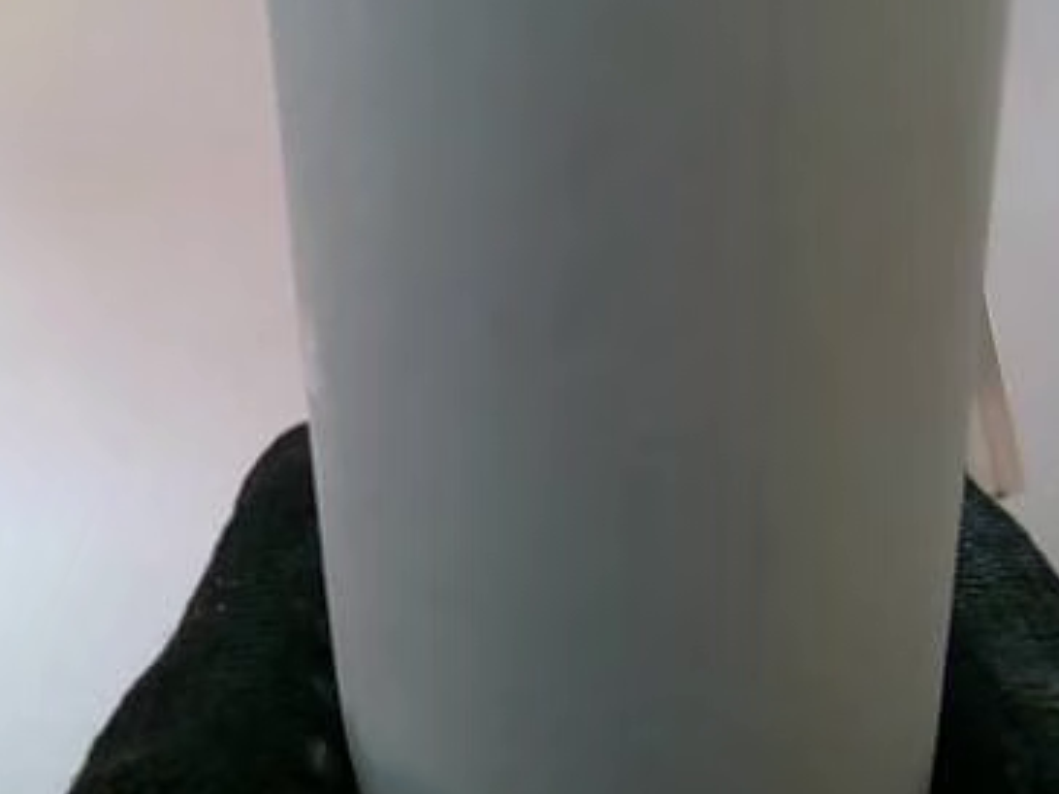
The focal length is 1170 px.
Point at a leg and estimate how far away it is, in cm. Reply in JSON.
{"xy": [635, 379], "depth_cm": 5.4}
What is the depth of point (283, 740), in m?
0.06
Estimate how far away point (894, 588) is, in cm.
5.6
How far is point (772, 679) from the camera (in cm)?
5.4
